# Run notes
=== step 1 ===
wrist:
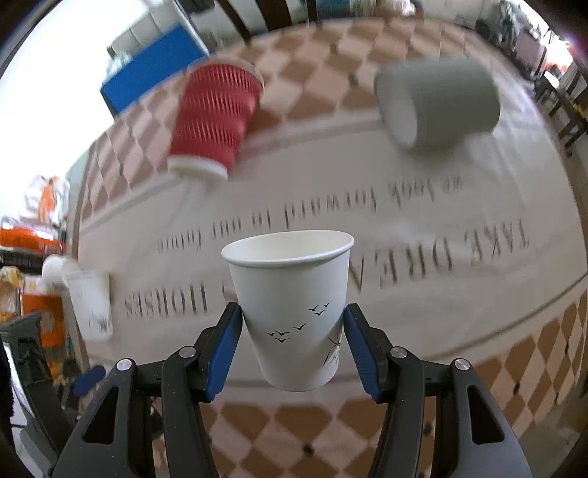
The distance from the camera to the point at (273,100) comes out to 0.23 m.
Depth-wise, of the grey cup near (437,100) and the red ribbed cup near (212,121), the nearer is the grey cup.
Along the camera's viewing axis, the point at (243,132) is 0.20 m out.
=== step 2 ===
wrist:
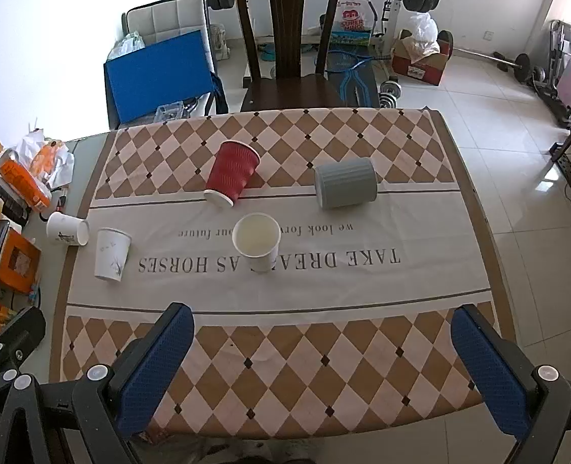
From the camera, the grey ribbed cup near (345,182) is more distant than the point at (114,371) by 0.45 m.
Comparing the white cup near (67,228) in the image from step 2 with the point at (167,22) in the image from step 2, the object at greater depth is the point at (167,22) in the image from step 2.
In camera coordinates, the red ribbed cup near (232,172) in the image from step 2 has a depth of 0.57 m.
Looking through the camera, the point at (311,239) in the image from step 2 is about 0.57 m away.
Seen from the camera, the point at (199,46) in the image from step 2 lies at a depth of 1.12 m.
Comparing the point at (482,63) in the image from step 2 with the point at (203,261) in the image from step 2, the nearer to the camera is the point at (203,261) in the image from step 2.
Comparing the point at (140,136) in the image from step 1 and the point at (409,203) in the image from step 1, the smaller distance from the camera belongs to the point at (409,203) in the image from step 1.
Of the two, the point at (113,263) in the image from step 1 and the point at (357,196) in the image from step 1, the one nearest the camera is the point at (357,196) in the image from step 1.
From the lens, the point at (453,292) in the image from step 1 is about 0.16 m away.
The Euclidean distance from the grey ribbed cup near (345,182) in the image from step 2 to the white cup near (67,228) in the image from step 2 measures 0.58 m.
